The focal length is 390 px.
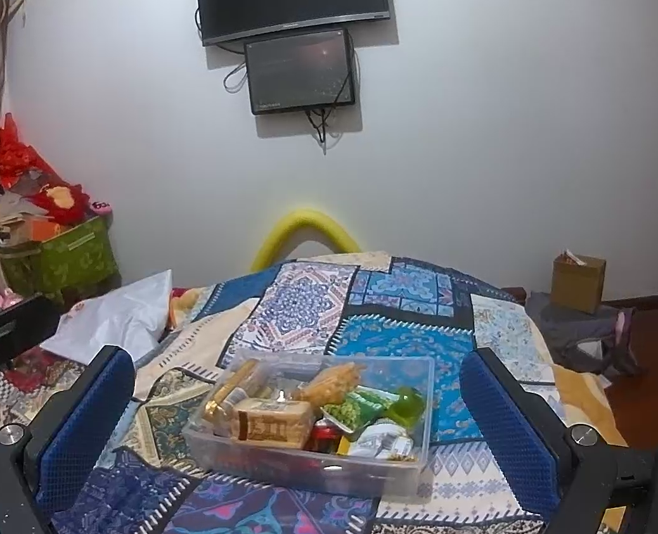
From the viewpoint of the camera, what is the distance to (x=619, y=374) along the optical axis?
44.60 inches

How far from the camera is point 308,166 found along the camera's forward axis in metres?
1.502

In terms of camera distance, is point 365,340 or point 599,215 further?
point 599,215

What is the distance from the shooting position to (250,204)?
1596 mm

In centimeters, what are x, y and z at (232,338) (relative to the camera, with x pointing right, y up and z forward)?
(-15.8, -12.0, 63.3)

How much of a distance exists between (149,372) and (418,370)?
16.50 inches

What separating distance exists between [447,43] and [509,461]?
4.892 feet

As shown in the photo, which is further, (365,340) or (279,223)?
(279,223)

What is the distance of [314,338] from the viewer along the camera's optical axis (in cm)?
63.8

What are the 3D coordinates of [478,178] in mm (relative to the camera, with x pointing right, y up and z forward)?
(583, 334, 1417)

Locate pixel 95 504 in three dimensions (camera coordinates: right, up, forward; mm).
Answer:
(-264, -287, 337)

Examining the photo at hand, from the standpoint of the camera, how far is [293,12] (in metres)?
1.194

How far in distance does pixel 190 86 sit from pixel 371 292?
4.084ft

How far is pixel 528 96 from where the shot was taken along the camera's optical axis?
1259 millimetres

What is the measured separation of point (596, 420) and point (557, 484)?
480 mm

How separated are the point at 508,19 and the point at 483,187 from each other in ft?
2.224

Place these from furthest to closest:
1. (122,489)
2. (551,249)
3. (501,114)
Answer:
(551,249), (501,114), (122,489)

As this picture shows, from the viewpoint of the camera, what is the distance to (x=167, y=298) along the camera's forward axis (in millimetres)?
1033

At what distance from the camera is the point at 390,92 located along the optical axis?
134.1cm

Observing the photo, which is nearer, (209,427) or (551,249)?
(209,427)

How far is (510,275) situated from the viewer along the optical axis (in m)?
1.554

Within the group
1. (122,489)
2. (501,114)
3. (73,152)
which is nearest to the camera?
(122,489)

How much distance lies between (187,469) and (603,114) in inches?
68.90
